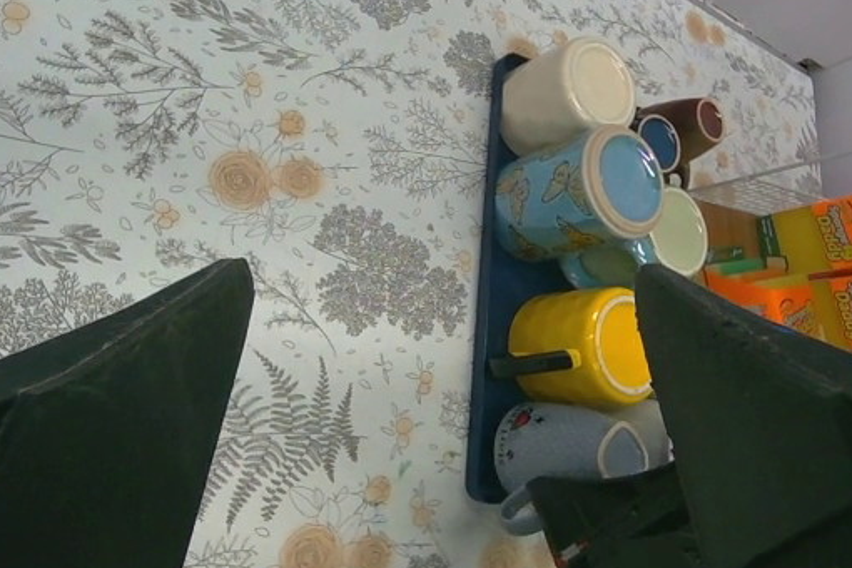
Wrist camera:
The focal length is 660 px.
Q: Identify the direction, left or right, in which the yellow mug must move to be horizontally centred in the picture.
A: Left
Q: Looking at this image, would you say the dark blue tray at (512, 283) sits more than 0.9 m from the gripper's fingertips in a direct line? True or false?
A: False
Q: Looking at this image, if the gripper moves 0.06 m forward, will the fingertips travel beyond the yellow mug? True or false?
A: False
